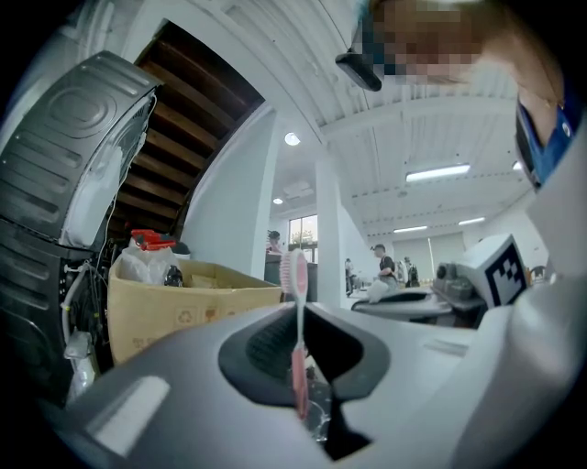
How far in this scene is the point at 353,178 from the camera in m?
2.511

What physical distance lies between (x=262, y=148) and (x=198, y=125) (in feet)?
2.940

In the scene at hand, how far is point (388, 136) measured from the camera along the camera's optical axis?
1.501 meters

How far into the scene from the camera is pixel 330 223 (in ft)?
4.876

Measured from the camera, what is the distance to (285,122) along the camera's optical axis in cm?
125.0

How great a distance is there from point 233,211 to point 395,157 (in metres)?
2.547

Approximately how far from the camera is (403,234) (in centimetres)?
455.3

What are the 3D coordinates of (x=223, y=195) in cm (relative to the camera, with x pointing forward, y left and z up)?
(116.5, 67.6, 35.9)

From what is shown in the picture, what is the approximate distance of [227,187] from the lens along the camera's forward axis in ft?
3.805

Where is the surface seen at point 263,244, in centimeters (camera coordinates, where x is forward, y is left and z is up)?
(80.0, 19.4, -5.8)

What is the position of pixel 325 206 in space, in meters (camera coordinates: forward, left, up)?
(1.578, -0.332, 0.326)

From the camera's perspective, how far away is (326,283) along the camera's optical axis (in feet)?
4.368

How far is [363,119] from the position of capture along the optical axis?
1.221 meters

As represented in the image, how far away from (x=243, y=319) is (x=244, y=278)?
677mm

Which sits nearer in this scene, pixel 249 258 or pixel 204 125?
pixel 249 258

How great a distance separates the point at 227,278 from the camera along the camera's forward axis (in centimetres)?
75.1

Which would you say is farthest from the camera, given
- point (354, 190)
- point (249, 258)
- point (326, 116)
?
point (354, 190)

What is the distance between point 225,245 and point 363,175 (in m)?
2.641

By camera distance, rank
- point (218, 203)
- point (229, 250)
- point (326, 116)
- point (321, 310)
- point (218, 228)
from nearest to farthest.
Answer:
point (321, 310)
point (229, 250)
point (218, 228)
point (218, 203)
point (326, 116)

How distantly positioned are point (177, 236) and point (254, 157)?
1794mm

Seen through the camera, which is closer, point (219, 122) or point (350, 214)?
point (219, 122)

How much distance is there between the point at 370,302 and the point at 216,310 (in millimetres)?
348

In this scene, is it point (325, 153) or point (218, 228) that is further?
point (325, 153)
